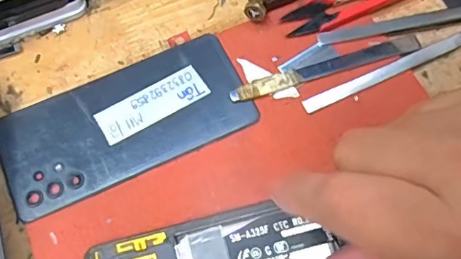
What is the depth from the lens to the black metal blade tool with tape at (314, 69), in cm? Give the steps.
Edges: (230, 96), (418, 41)
Physical span parallel to the image plane ≈ 12.4 cm
Span in the image = √((418 − 230)² + (96 − 41)²) = 196 px
Focal length ≈ 510 px
Depth = focal length × physical span ÷ span in the image = 510 × 12.4 ÷ 196 = 32.3 cm
